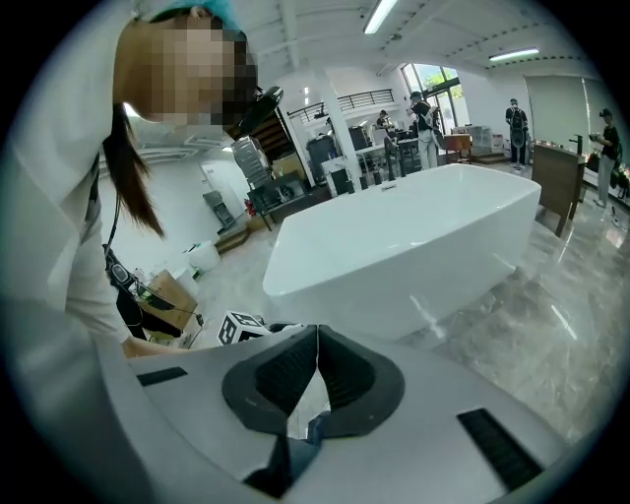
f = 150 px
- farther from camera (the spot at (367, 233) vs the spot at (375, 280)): The spot at (367, 233).
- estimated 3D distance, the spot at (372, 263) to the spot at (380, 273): 5 cm.
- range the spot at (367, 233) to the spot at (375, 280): 68 cm.
